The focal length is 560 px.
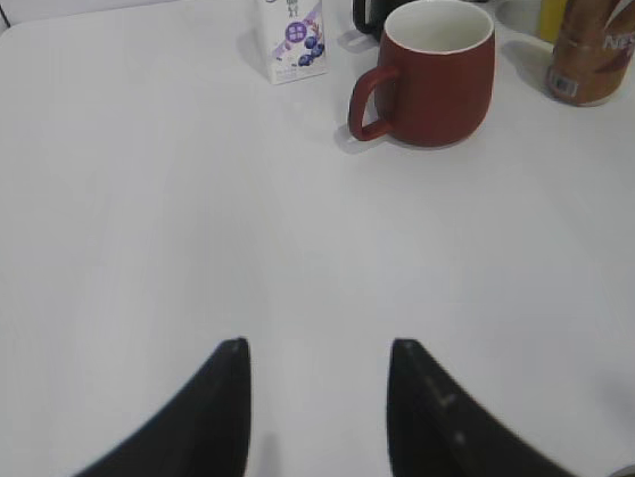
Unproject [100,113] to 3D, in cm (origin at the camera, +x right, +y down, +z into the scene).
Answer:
(-19.2, -11.1, 49.2)

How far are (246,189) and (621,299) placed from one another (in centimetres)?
25.4

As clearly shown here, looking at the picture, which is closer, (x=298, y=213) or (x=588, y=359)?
(x=588, y=359)

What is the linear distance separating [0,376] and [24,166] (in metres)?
0.19

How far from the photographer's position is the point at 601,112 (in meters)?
0.45

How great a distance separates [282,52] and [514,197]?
0.23 m

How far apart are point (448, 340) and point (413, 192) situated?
12.0 cm

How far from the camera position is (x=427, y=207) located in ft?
1.28

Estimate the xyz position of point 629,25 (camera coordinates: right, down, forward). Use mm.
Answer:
(219, -149, 399)

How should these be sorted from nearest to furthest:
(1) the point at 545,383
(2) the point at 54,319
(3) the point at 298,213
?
(1) the point at 545,383 → (2) the point at 54,319 → (3) the point at 298,213

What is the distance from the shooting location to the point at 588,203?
0.38 m

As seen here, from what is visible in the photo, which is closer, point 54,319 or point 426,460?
point 426,460

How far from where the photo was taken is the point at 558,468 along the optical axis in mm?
75

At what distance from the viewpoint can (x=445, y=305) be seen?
337 millimetres

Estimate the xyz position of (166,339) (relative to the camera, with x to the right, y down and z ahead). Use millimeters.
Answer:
(-90, 61, 335)

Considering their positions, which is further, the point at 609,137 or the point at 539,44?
the point at 539,44

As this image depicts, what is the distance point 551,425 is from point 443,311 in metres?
0.08

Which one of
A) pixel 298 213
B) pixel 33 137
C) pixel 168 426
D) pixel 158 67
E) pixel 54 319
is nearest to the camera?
pixel 168 426

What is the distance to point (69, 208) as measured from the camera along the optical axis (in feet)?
1.36

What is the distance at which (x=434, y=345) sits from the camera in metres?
0.32

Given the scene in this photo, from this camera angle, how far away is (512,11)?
1.826 ft

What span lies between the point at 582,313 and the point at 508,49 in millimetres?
284

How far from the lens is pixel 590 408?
292 millimetres
